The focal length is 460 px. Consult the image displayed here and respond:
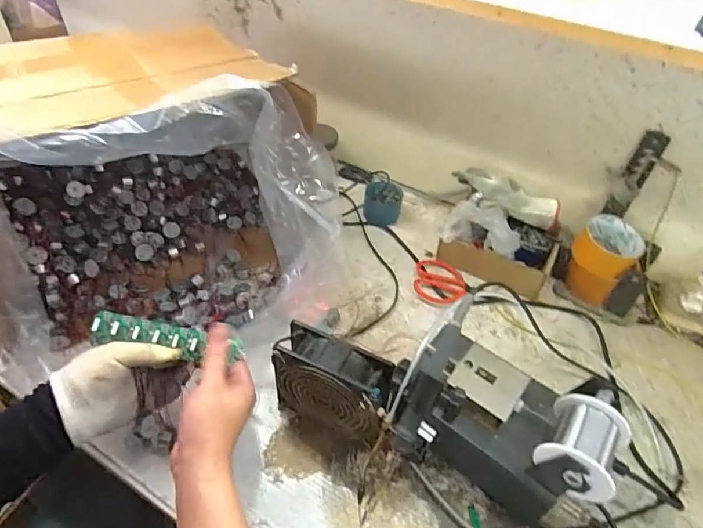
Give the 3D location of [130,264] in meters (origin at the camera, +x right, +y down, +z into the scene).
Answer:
(-0.311, 0.000, 0.643)

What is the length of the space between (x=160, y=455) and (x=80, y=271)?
26.8 cm

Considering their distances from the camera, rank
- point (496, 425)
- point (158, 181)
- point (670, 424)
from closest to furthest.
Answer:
point (496, 425) < point (670, 424) < point (158, 181)

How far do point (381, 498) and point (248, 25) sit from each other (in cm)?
75.6

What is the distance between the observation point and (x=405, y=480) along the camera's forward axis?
1.618ft

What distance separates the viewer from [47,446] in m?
0.410

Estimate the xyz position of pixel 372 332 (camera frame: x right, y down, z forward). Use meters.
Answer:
(0.027, 0.090, 0.617)

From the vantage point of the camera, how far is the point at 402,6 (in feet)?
2.155

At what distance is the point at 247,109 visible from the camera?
20.01 inches

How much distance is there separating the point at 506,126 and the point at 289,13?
15.94 inches

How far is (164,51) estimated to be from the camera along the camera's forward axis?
60.3cm

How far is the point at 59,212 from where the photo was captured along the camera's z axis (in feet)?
2.033

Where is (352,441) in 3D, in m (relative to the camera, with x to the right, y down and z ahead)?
(0.001, 0.191, 0.507)

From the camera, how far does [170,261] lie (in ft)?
2.164

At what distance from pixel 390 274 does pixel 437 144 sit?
0.837 ft

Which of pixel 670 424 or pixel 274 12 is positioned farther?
pixel 274 12

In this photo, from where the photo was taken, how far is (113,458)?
477 mm

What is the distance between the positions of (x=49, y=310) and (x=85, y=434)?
0.223 metres

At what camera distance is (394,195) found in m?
0.763

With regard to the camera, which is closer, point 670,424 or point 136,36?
point 670,424

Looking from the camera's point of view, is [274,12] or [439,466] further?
[274,12]

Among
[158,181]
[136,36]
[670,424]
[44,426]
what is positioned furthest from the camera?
[158,181]

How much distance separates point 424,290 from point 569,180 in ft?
0.891
